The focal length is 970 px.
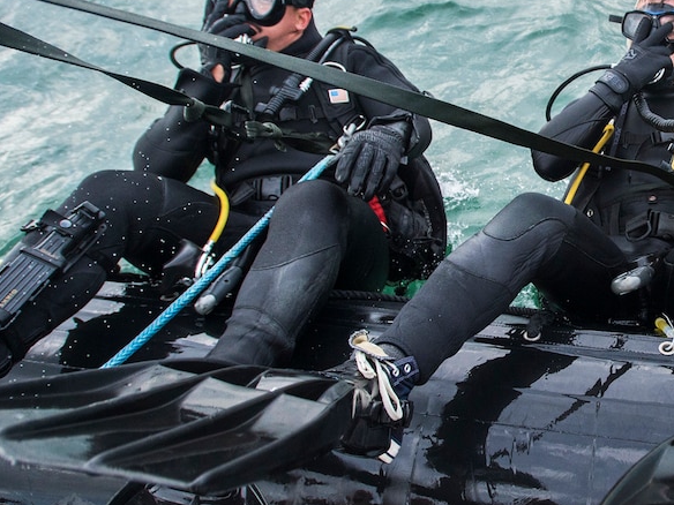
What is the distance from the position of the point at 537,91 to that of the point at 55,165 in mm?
2896

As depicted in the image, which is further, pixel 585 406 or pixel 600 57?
pixel 600 57

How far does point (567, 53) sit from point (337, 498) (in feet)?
14.7

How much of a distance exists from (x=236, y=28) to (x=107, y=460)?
6.40 feet

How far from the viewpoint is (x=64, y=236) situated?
9.42 ft

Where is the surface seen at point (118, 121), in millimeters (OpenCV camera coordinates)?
(-1354, -821, 6191)

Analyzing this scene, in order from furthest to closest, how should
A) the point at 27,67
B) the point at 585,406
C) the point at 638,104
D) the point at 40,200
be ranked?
the point at 27,67
the point at 40,200
the point at 638,104
the point at 585,406

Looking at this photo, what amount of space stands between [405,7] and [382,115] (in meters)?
3.83

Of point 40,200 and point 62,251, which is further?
point 40,200

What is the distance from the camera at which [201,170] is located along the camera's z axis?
583 cm

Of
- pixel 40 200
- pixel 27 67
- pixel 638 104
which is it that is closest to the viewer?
pixel 638 104

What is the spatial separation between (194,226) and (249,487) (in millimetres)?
1361

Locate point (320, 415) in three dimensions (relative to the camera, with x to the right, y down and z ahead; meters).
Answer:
(-0.03, 0.31, 1.89)

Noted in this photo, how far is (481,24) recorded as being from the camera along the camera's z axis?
661 cm

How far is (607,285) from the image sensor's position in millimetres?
2929

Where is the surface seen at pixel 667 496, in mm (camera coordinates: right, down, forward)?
(603, 446, 1746)

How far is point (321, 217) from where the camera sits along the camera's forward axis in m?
2.86

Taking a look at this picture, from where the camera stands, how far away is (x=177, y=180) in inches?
135

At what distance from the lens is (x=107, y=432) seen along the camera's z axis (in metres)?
1.82

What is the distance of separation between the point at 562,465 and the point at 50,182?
13.5 feet

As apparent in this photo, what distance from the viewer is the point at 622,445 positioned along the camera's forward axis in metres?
2.31

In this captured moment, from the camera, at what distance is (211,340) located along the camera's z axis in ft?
9.54
